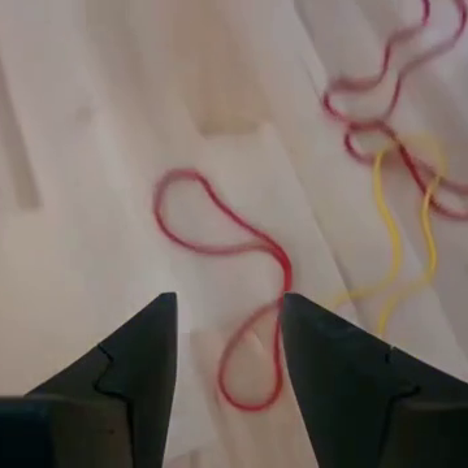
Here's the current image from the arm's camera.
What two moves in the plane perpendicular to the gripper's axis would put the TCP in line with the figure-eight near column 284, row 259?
right by 36mm and down by 28mm
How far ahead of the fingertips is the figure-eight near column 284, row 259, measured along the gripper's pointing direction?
approximately 102mm
